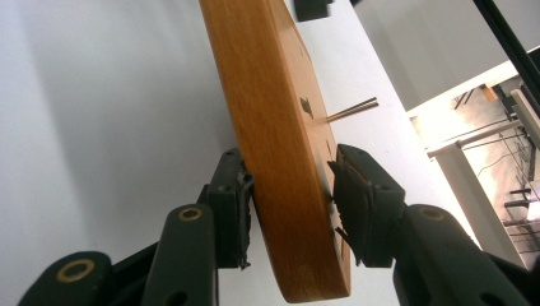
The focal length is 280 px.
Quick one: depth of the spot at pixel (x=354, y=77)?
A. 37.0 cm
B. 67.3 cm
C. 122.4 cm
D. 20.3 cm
A
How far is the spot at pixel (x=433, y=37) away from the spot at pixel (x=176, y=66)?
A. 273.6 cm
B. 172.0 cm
B
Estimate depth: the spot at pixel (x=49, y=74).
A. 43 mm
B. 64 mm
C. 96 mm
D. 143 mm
D
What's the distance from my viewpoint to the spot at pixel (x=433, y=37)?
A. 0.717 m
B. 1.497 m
B
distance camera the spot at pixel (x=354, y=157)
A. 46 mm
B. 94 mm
B
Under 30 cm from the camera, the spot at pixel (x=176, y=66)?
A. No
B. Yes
B
